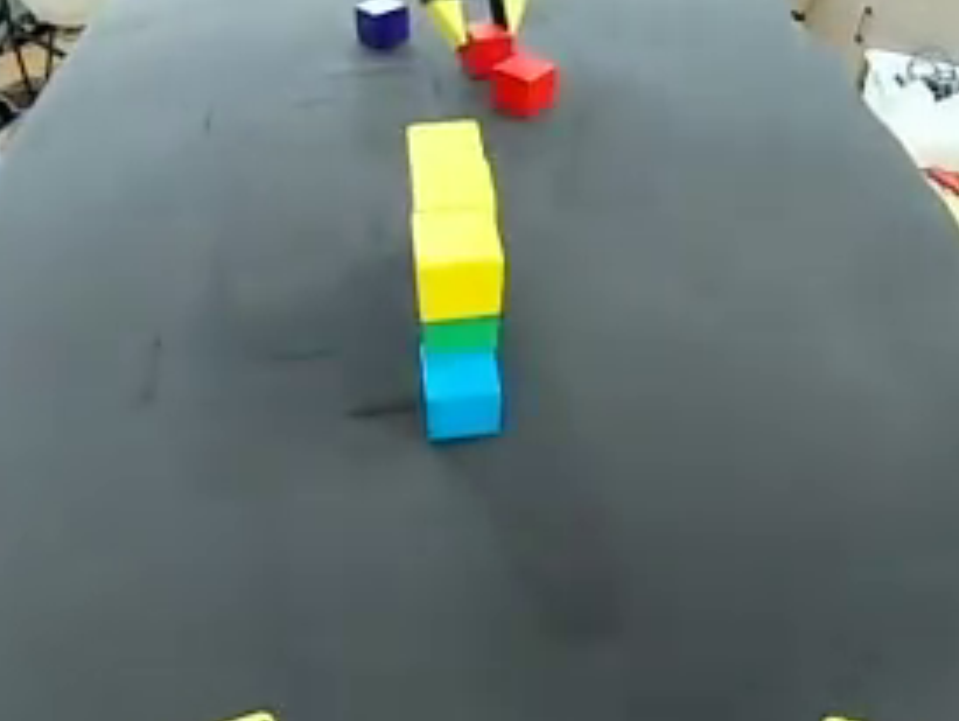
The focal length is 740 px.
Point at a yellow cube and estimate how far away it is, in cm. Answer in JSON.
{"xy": [453, 243], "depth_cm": 25.6}
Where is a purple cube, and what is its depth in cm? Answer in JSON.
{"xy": [383, 22], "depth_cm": 47.9}
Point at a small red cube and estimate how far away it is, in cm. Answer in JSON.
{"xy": [523, 78], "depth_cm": 42.6}
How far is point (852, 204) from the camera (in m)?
0.432
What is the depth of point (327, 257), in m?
0.372
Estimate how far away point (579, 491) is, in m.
0.310
